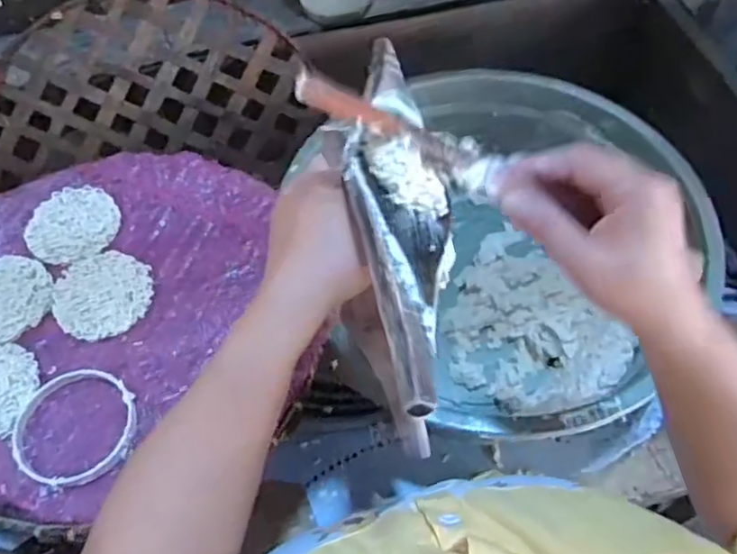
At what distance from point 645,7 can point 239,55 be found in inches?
19.65

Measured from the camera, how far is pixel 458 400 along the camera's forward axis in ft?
2.337

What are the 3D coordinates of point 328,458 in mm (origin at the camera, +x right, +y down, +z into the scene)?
(-42, 189, 684)

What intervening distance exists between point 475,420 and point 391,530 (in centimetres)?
17.0

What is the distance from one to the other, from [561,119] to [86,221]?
1.675 feet

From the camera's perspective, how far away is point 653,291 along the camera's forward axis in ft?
1.108

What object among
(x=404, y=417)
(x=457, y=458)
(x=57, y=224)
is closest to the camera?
(x=404, y=417)

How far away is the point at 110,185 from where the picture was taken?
612 millimetres

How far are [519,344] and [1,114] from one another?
628 millimetres

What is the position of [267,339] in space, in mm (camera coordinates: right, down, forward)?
(-57, 35, 370)

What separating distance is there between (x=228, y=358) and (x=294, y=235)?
0.079 m

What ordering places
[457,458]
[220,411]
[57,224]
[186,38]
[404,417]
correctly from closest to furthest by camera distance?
[220,411] < [404,417] < [57,224] < [457,458] < [186,38]

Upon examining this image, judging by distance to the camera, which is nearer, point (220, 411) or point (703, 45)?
point (220, 411)

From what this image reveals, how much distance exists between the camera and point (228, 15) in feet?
2.456

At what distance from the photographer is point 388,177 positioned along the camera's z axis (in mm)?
337

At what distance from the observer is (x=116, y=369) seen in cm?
51.9

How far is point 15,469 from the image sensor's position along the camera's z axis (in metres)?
0.485

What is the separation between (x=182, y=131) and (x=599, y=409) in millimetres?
533

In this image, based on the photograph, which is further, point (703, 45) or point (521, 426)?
point (703, 45)

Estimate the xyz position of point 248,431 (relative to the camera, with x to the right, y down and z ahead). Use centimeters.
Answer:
(-6.8, 8.7, 37.0)

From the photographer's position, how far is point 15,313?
548 millimetres

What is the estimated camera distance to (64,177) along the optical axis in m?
0.623

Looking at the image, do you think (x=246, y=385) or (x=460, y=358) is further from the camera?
(x=460, y=358)
